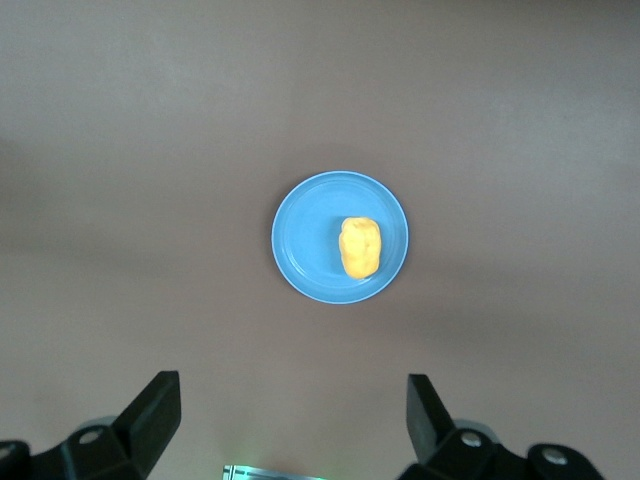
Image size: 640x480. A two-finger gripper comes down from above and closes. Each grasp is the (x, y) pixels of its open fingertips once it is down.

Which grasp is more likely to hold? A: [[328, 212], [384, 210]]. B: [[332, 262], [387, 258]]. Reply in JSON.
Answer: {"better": "B", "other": "slips"}

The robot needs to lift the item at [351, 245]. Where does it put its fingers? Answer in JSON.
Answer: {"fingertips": [[332, 246], [385, 245]]}

